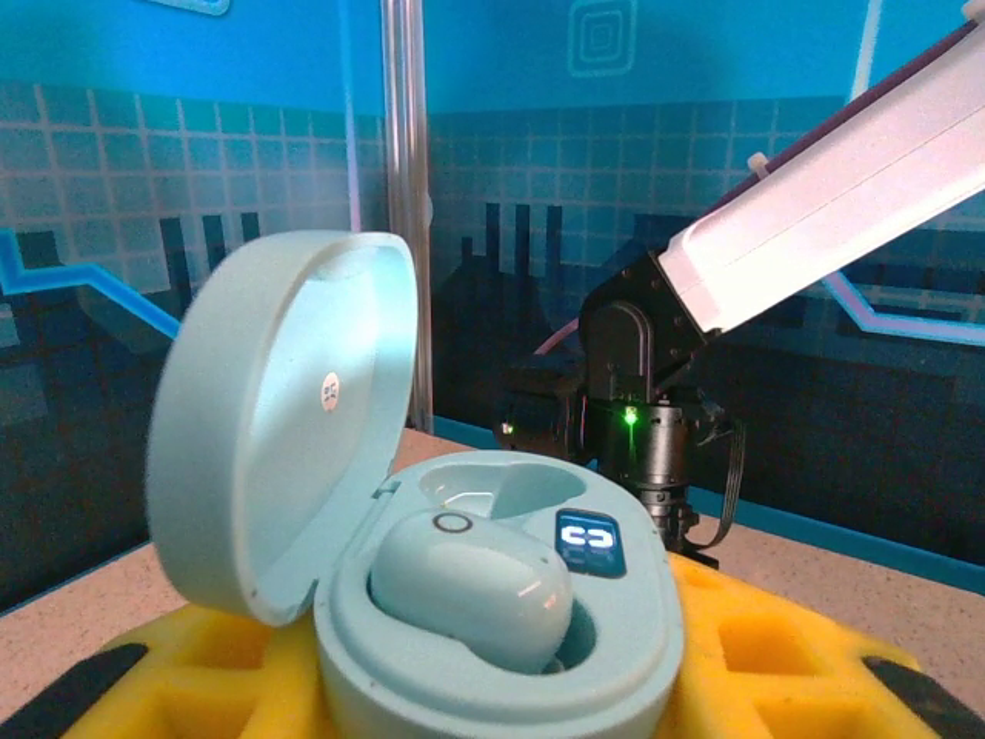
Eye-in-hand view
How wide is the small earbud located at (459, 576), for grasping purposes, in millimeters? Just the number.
12
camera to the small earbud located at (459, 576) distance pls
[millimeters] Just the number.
55
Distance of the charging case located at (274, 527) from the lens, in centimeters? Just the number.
6.7
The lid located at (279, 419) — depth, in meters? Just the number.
0.066
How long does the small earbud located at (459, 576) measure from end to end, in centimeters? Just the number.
2.0
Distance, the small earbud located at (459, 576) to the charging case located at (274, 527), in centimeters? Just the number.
2.4
